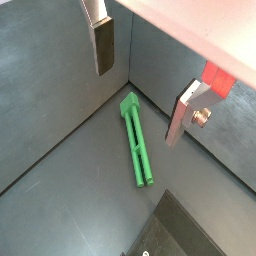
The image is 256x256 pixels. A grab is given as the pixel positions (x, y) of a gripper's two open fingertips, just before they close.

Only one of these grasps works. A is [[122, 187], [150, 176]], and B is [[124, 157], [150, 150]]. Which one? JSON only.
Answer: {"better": "B", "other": "off_balance"}

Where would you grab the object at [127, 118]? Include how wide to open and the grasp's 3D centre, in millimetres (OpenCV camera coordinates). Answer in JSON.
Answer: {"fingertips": [[123, 143], [146, 139]], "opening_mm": 48, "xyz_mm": [21, 19, 326]}

